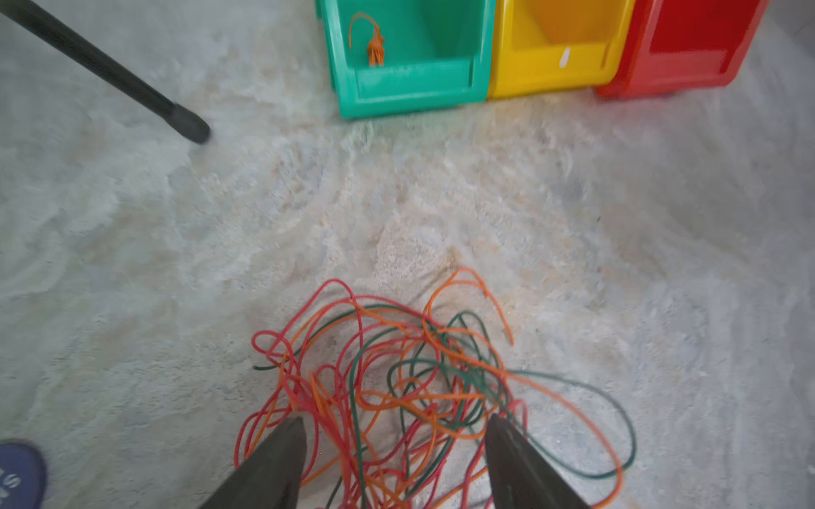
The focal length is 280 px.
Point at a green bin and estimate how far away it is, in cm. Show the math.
Location: (434, 73)
Endpoints: (328, 58), (490, 58)
Span in pixels = 490 - 328 = 162 px
Real span ≈ 12.3 cm
Distance from the camera = focal length * real span / span in pixels = 280 * 12.3 / 162 = 21.3 cm
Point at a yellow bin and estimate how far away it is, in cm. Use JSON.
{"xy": [558, 57], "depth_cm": 23.2}
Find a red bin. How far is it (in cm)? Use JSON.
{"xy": [689, 39], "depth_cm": 27.8}
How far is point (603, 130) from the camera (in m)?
0.27
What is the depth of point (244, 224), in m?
0.20
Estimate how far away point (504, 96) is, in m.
0.24
